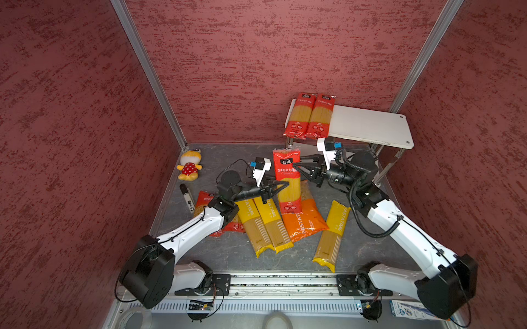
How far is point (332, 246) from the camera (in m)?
0.823
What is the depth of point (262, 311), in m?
0.711
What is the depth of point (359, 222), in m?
0.534
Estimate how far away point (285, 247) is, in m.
0.822
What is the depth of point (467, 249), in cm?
67.9
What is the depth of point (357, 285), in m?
0.735
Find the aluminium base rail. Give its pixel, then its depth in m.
(259, 294), 0.742 m
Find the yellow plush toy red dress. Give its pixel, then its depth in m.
(190, 166), 1.044 m
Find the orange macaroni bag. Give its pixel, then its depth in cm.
(309, 221), 88.2 cm
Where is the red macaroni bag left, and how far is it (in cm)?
(235, 225), 87.0 cm
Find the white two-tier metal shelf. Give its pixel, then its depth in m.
(373, 128), 1.327 m
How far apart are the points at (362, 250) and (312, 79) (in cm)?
79.7
